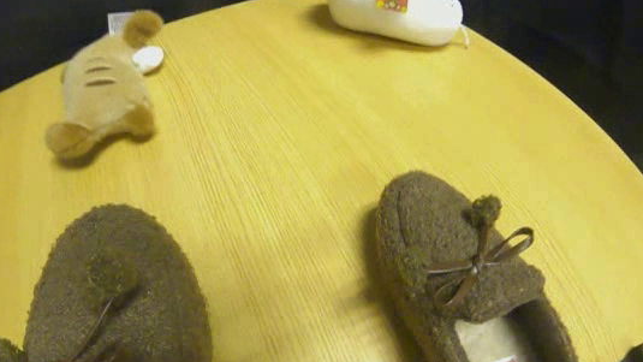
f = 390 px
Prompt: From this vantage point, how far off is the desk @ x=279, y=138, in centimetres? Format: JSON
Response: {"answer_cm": 38.1}

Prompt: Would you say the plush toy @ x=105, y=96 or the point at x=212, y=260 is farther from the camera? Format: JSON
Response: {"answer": "plush toy @ x=105, y=96"}

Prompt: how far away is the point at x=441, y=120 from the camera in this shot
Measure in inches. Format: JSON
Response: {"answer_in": 15.7}

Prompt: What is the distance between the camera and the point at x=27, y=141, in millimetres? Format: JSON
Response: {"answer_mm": 399}

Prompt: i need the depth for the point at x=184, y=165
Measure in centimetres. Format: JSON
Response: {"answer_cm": 35.9}

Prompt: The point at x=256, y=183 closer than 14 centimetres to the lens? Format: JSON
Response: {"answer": false}

